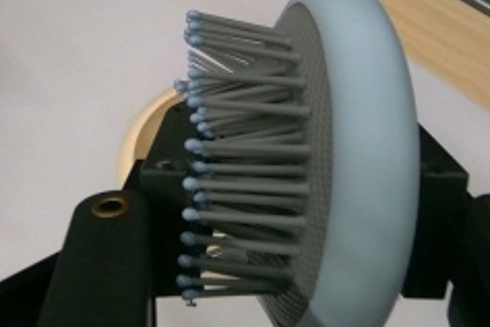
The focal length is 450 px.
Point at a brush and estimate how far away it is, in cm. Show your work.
Position in the image: (300, 185)
Edge pixels: (194, 163), (419, 161)
Apparent span = sqrt((419 - 194)**2 + (163 - 161)**2) = 225 px
True span ~ 3.5 cm
Distance = focal length * true span / apparent span = 450 * 3.5 / 225 = 7.0 cm
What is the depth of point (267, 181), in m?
0.075
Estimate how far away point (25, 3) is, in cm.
43.1
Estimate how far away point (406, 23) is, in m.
0.402
